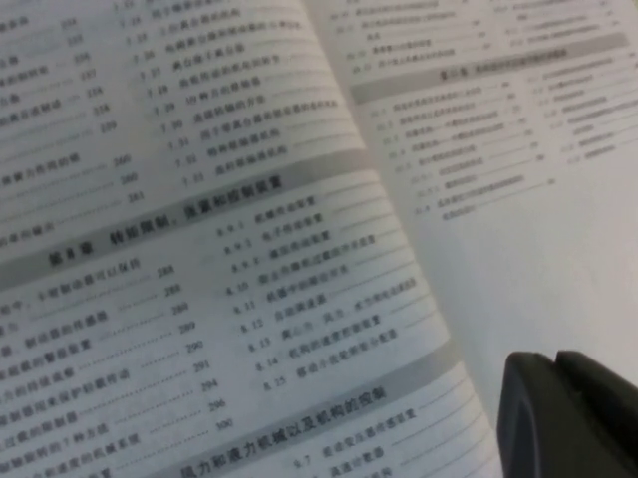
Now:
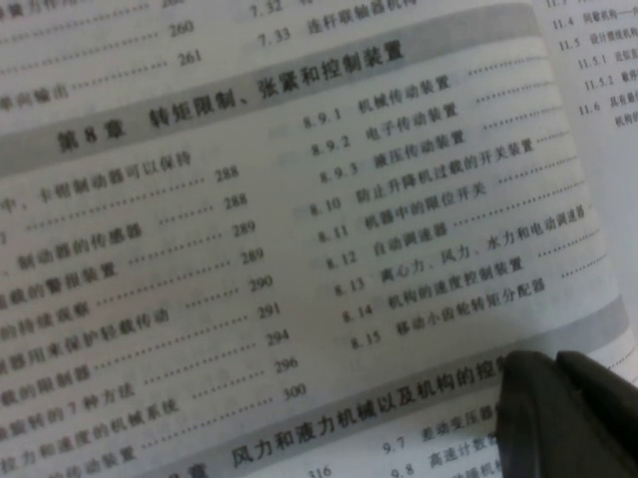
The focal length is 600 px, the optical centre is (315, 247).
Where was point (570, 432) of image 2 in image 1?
on the gripper
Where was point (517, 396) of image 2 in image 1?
on the gripper
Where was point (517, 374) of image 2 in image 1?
on the gripper
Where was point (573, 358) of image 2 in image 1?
on the gripper
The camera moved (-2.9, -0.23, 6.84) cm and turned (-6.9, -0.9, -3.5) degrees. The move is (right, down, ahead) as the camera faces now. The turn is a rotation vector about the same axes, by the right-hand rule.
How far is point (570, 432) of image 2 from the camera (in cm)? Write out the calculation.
In image 1: it moves with the camera, so can't triangulate
Estimated depth ~ 8.2 cm
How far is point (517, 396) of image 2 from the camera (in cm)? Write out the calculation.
In image 1: it moves with the camera, so can't triangulate
Estimated depth ~ 10.2 cm
